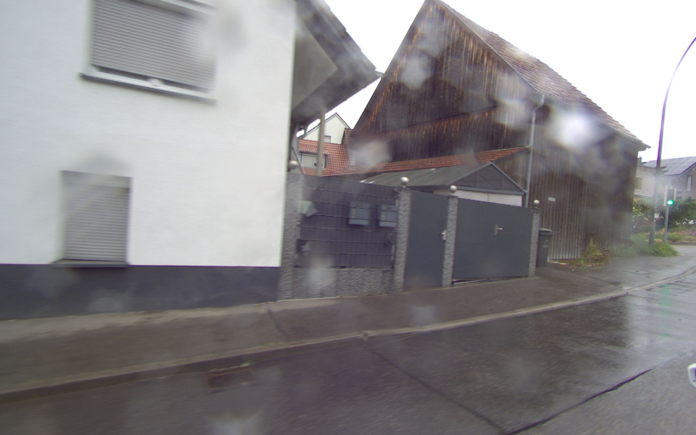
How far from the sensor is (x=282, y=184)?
5539 mm

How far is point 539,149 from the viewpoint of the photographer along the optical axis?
11803 mm

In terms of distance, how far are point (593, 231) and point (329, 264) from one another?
1300 cm

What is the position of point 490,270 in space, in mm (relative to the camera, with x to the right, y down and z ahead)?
(3220, 1163, 8203)

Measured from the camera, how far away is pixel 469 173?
8024 mm

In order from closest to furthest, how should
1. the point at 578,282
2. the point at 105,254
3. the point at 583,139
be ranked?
the point at 105,254 → the point at 578,282 → the point at 583,139

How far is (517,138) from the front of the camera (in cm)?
1149

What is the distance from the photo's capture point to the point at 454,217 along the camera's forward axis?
24.7 feet

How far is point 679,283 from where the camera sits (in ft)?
29.6

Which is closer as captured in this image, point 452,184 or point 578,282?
point 452,184

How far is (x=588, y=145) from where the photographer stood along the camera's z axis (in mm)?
13771

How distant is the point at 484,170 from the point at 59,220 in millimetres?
7762

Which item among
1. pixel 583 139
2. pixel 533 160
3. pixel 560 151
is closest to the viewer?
pixel 533 160

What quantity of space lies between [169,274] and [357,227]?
2973mm

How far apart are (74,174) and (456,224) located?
6486 mm

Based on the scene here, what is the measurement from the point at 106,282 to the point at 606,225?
1748 centimetres

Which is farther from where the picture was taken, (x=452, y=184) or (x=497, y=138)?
(x=497, y=138)

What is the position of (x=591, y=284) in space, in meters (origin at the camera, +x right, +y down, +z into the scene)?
(5.47, 1.45, 8.11)

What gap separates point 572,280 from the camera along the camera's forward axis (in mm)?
8640

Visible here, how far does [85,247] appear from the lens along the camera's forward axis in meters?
4.79

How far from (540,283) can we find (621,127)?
43.0ft

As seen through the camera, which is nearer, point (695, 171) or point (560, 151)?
point (560, 151)

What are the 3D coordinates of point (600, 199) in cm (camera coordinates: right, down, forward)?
(1025, -69, 1470)
